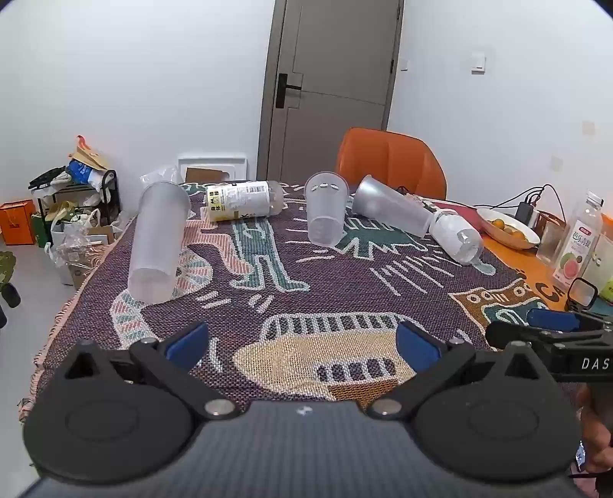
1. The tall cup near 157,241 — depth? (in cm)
30.7 cm
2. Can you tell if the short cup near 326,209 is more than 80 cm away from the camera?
no
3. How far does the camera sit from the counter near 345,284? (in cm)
37.1 cm
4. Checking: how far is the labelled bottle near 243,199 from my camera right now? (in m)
0.460 m
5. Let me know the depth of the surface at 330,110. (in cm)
175.1 cm
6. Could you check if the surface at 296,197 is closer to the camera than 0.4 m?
no
